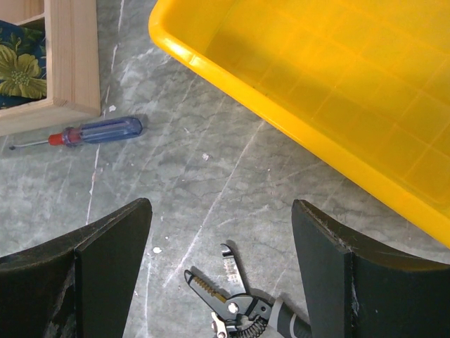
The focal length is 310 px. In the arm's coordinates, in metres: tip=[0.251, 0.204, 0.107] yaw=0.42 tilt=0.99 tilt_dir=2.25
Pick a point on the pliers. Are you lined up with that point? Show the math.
Pliers: pixel (242, 313)
Going straight down, the gripper lands at: (271, 200)
Offset right in the image ≈ -0.022 m
Offset up in the image ≈ -0.088 m
Image right, in the arm's axes = (cos(yaw), sin(yaw)) = (cos(0.42), sin(0.42)) = (0.913, 0.408)
Image up, in the arm's axes = (-sin(yaw), cos(yaw)) = (-0.408, 0.913)
Move = offset right × image right + offset up × image up = -0.022 × (0.913, 0.408) + (-0.088) × (-0.408, 0.913) = (0.016, -0.089) m
Goal = tip + move = (0.251, 0.204) + (0.016, -0.089) = (0.267, 0.115) m
Length of the move = √(0.016² + (-0.089)²) = 0.090 m
Lined up (within 0.02 m)? 0.090 ≥ 0.02, so no
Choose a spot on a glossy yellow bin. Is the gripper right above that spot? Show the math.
Glossy yellow bin: pixel (385, 80)
Going straight down, the gripper lands at: (271, 200)
Offset right in the image ≈ 0.084 m
Offset up in the image ≈ 0.084 m
Image right, in the arm's axes = (cos(yaw), sin(yaw)) = (cos(0.42), sin(0.42)) = (0.913, 0.408)
Image up, in the arm's axes = (-sin(yaw), cos(yaw)) = (-0.408, 0.913)
Move = offset right × image right + offset up × image up = 0.084 × (0.913, 0.408) + 0.084 × (-0.408, 0.913) = (0.042, 0.111) m
Goal = tip + move = (0.251, 0.204) + (0.042, 0.111) = (0.293, 0.315) m
Length of the move = √(0.042² + 0.111²) = 0.119 m
Lined up (within 0.02 m)? 0.119 ≥ 0.02, so no
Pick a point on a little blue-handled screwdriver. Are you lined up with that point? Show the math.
Little blue-handled screwdriver: pixel (122, 128)
Going straight down, the gripper lands at: (271, 200)
Offset right in the image ≈ -0.131 m
Offset up in the image ≈ 0.062 m
Image right, in the arm's axes = (cos(yaw), sin(yaw)) = (cos(0.42), sin(0.42)) = (0.913, 0.408)
Image up, in the arm's axes = (-sin(yaw), cos(yaw)) = (-0.408, 0.913)
Move = offset right × image right + offset up × image up = -0.131 × (0.913, 0.408) + 0.062 × (-0.408, 0.913) = (-0.145, 0.003) m
Goal = tip + move = (0.251, 0.204) + (-0.145, 0.003) = (0.106, 0.207) m
Length of the move = √((-0.145)² + 0.003²) = 0.145 m
Lined up (within 0.02 m)? 0.145 ≥ 0.02, so no
